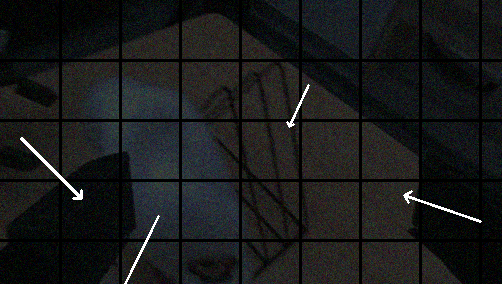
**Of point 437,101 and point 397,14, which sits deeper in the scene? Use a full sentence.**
Of point 437,101 and point 397,14, the one sitting further away is point 437,101.

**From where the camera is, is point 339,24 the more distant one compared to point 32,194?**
Yes.

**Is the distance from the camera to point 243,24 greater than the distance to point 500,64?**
Yes.

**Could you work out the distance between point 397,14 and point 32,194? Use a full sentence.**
The direct distance between point 397,14 and point 32,194 works out to 1.37 m.

